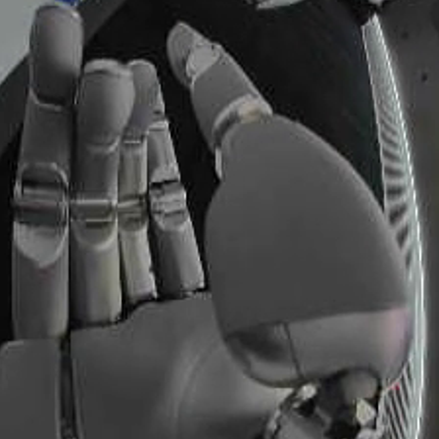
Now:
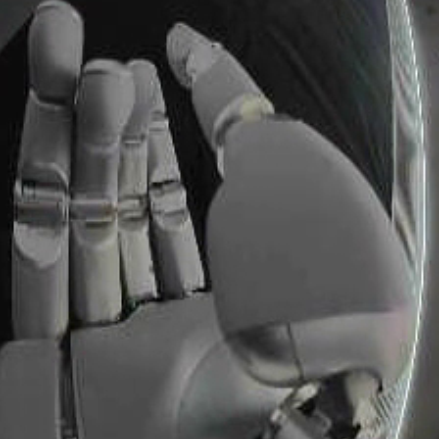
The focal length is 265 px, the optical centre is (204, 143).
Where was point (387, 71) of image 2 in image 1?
[368, 103]
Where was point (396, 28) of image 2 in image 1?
[373, 58]
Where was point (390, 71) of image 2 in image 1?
[372, 102]
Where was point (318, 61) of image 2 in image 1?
[298, 111]
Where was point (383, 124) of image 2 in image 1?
[368, 157]
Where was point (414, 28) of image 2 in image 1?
[391, 54]
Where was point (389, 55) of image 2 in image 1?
[369, 87]
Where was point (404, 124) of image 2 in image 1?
[390, 151]
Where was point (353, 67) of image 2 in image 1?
[334, 108]
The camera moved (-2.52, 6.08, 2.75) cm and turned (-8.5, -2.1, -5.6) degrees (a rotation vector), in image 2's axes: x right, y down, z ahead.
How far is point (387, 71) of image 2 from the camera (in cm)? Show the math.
In image 1: (368, 103)
Lens distortion: too large to triangulate
Depth by eye: about 208.2 cm
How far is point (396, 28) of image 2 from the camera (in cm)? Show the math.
In image 1: (373, 58)
Lens distortion: too large to triangulate
Depth by eye: about 233.7 cm
